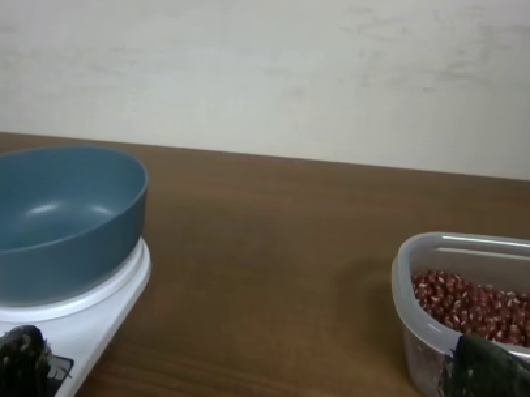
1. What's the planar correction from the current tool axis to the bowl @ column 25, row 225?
20.9 cm left and 11.3 cm down
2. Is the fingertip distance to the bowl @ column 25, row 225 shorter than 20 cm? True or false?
False
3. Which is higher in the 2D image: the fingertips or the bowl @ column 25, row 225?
The bowl @ column 25, row 225
